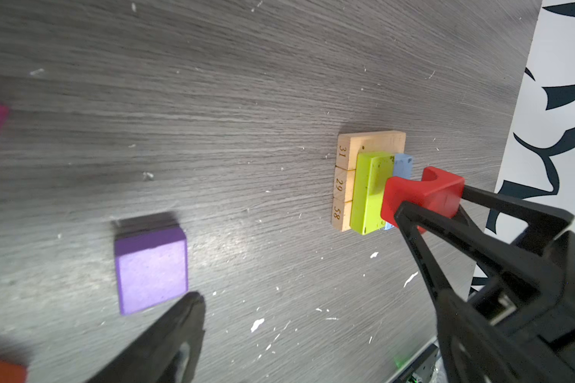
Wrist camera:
Is the gap between the fingertips and the lime green block near (375, 164) smaller than 6 centimeters?
No
can u tell if the purple cube is left or right of gripper
Left
Is the TCP nearer the red block near (436, 192) or the light blue block near (403, 160)?
The red block
The purple cube: how far in front of the fingers, along the direction the hand points?
Around 2.7 centimeters
